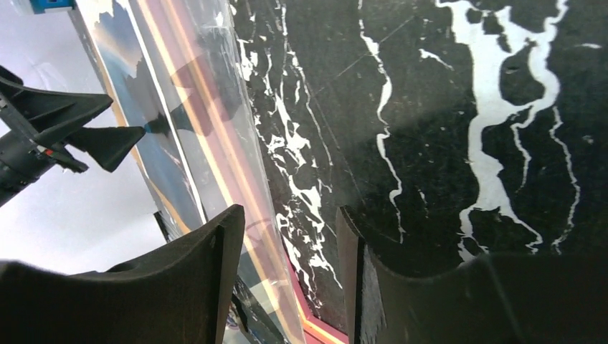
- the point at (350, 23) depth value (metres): 0.108
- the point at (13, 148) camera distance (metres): 0.346
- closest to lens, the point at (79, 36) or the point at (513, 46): point at (513, 46)
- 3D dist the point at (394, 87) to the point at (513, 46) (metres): 0.037
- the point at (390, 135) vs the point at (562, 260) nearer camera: point at (562, 260)
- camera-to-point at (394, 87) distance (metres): 0.106
